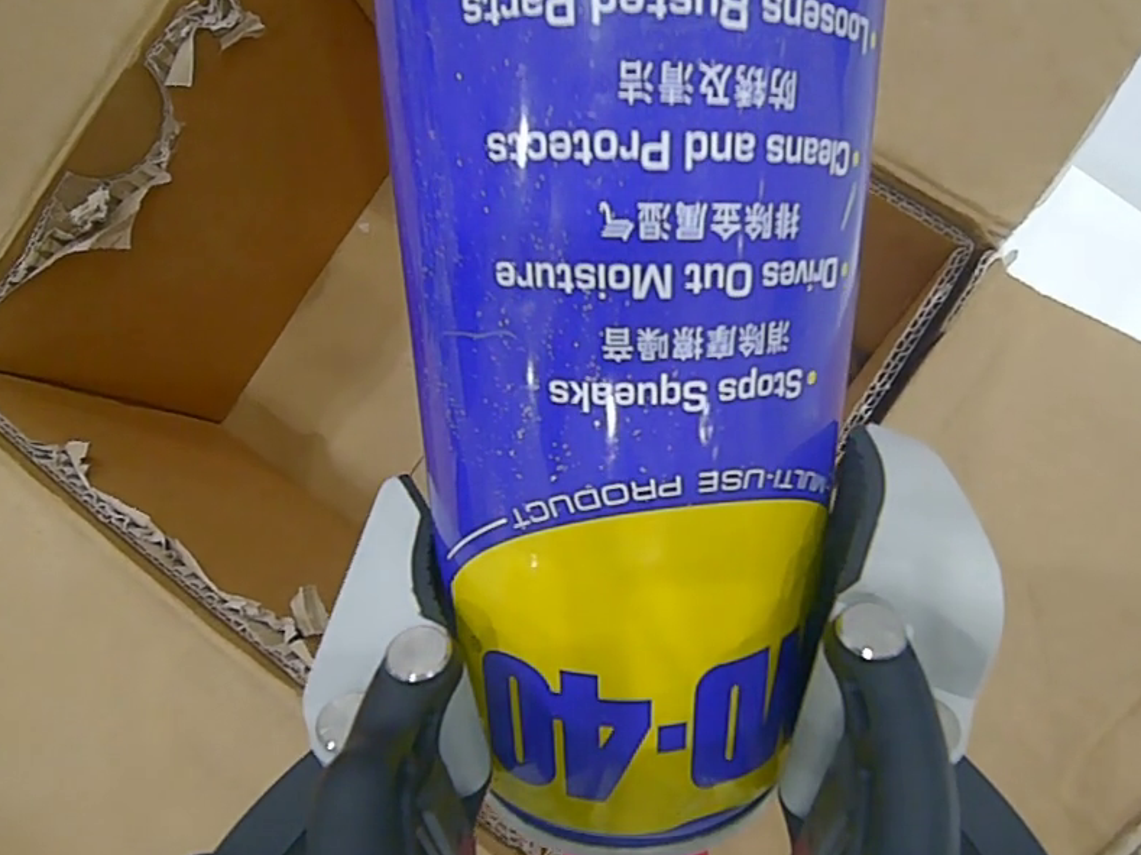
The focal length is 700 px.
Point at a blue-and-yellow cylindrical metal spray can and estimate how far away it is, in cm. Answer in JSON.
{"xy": [635, 116], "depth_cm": 6.8}
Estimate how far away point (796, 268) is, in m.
0.080
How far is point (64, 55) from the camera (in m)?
0.239
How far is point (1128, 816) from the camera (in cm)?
17.8
